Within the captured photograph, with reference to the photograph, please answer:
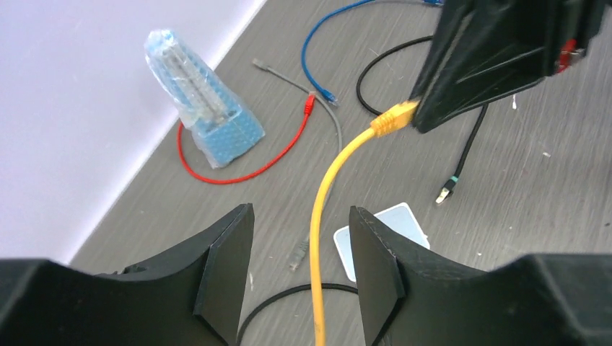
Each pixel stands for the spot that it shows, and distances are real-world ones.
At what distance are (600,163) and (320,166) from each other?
0.35m

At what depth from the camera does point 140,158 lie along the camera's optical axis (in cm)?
59.8

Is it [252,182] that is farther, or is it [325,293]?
[252,182]

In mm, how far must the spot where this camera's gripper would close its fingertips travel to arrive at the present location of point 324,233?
292

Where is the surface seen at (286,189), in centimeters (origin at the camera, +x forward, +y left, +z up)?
(48.1, 3.0, -2.5)

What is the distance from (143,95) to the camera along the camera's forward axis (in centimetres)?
57.2

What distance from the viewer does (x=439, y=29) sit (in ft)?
0.63

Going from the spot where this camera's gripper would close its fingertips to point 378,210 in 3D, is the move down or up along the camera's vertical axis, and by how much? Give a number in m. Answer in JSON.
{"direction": "down", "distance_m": 0.032}

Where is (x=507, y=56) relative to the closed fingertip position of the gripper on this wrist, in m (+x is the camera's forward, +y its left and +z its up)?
(0.033, -0.123, 0.088)

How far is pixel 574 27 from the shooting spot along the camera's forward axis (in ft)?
0.55

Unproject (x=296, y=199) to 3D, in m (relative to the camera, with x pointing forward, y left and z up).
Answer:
(0.468, 0.014, -0.039)

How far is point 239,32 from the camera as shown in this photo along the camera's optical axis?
694 millimetres

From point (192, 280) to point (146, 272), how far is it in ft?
0.03

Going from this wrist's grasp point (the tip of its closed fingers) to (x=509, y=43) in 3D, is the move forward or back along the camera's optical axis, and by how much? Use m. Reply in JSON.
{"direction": "forward", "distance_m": 0.028}

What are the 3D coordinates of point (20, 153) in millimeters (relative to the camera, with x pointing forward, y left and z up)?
(444, 411, 29)

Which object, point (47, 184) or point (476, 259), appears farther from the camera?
point (47, 184)

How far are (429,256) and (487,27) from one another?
0.474ft

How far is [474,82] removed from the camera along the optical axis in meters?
0.19

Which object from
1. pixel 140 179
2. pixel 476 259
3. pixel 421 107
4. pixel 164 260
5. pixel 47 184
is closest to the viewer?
pixel 164 260

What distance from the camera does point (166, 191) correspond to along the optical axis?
1.801ft

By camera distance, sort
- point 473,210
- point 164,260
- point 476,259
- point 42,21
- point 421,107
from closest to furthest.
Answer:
1. point 164,260
2. point 421,107
3. point 476,259
4. point 473,210
5. point 42,21

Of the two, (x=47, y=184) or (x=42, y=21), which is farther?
(x=47, y=184)

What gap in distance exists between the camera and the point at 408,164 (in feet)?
1.45

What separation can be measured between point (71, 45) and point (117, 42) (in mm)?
68

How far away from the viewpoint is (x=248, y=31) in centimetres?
68.6

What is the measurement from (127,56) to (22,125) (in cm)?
18.5

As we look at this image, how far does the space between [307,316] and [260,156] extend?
0.852 ft
